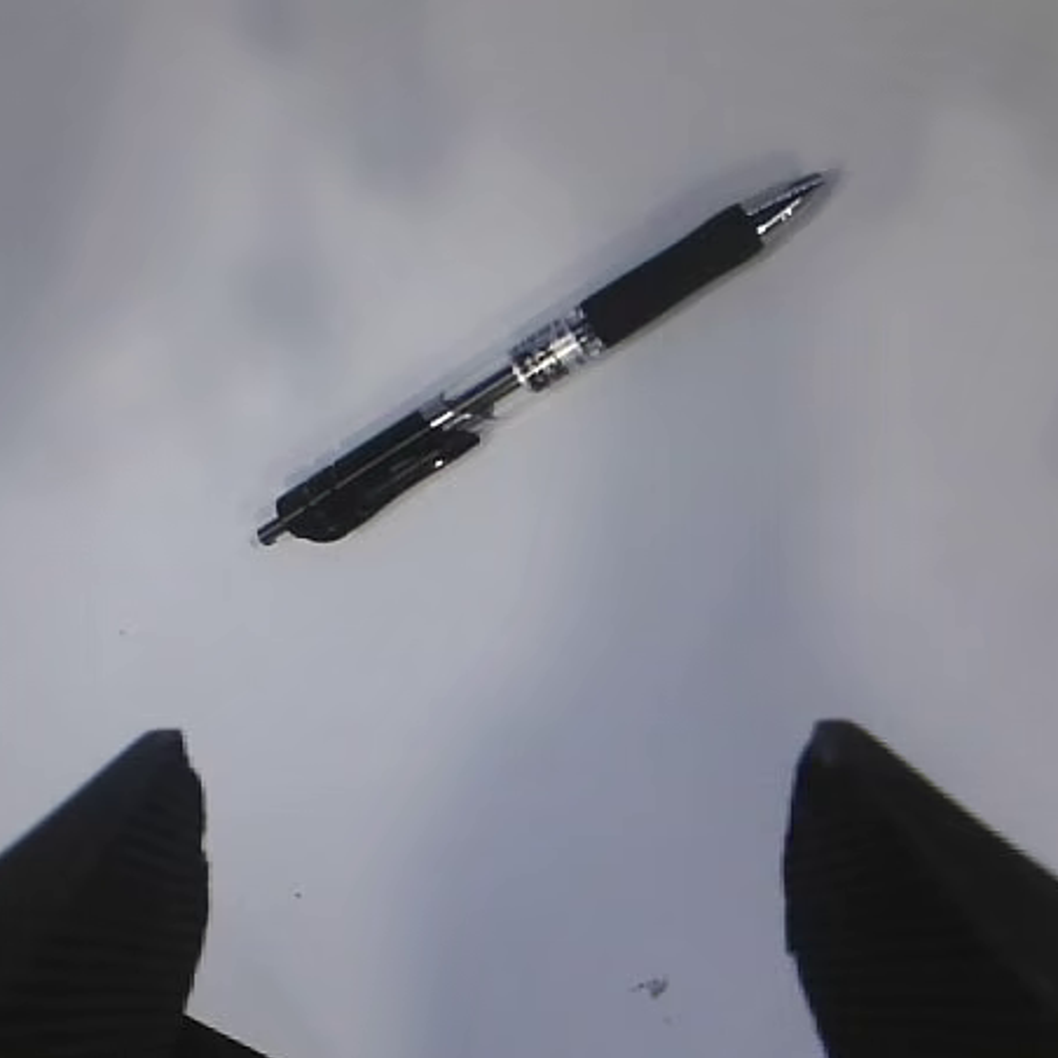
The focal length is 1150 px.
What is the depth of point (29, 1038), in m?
0.077
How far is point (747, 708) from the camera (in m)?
0.264
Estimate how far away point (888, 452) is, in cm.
24.6
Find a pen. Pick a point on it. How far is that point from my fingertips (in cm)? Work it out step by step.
Where the fingertips would meet: at (487, 758), depth ≈ 12.1 cm
Pen: at (324, 509), depth ≈ 26.3 cm
Forward = object depth - fingertip depth = 26.3 - 12.1 = 14.2 cm
Right of the fingertips ≈ -3.9 cm
Down from the fingertips ≈ -2.7 cm
Total distance = sqrt(forward^2 + right^2 + down^2) = sqrt(14.2^2 + (-3.9)^2 + (-2.7)^2) = 15.0 cm
